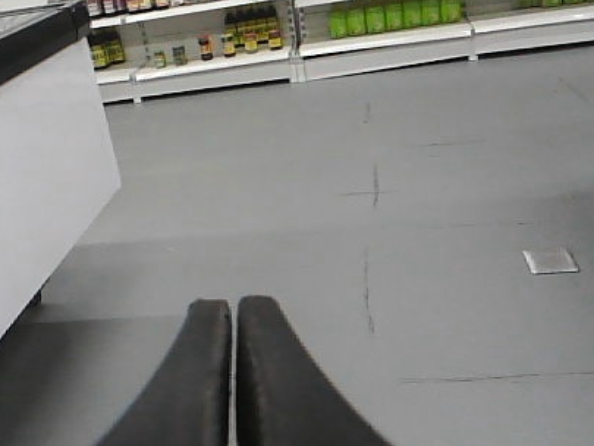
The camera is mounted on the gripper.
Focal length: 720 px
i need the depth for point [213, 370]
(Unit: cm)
About 9.3 cm
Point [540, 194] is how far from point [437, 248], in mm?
About 442 mm
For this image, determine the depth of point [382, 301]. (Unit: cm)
About 189.4 cm
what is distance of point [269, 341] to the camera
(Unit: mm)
About 102 mm
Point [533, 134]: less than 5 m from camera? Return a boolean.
True
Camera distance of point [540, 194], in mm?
About 2320 mm
